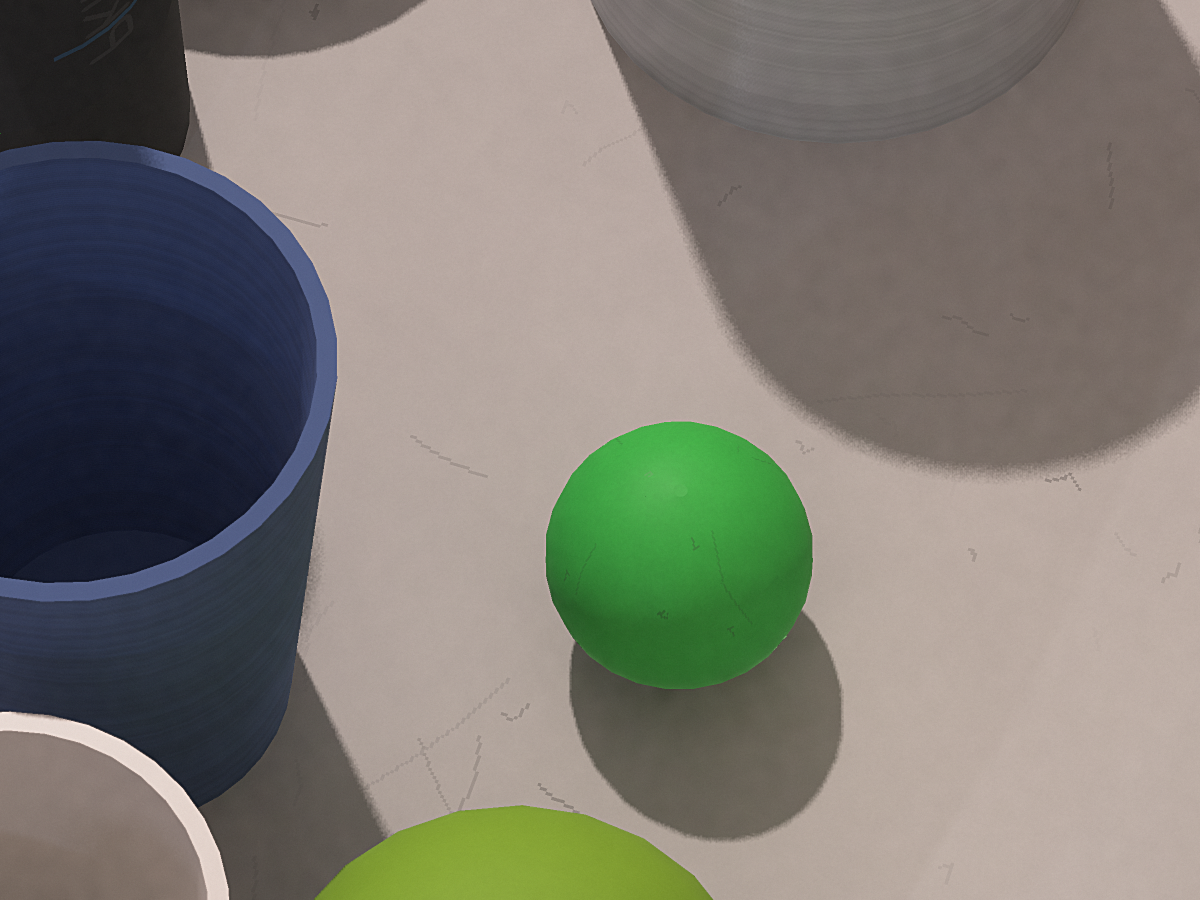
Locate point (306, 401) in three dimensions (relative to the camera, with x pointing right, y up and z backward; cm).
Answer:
(-4.4, 0.7, -80.9)

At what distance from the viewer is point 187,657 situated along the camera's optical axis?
804 mm

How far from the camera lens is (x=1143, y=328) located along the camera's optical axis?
0.909 m

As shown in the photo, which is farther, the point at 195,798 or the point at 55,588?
the point at 195,798

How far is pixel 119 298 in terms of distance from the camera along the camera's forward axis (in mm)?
836

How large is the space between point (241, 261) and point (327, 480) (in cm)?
8.8

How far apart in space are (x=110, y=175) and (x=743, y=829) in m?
0.149

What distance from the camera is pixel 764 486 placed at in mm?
851

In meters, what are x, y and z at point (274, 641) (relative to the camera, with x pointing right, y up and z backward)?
(-0.050, -0.029, -0.828)

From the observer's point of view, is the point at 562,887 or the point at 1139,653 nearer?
the point at 562,887

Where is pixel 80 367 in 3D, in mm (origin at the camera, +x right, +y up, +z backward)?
(-82, 13, -850)

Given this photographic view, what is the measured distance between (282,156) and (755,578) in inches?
5.21

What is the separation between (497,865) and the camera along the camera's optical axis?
0.785 meters

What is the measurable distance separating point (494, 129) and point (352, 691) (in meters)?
0.110

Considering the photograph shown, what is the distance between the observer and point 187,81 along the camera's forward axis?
926 millimetres

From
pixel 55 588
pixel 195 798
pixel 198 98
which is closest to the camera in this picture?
pixel 55 588

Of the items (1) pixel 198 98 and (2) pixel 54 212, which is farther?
(1) pixel 198 98

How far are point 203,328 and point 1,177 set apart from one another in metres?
0.044

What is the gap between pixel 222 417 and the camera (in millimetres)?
850

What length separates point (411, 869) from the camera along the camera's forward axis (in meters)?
0.788

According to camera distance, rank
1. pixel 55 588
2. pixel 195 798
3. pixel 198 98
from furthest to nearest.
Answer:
pixel 198 98 → pixel 195 798 → pixel 55 588

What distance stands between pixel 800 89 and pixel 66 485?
143 mm

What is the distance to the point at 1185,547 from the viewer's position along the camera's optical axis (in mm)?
889
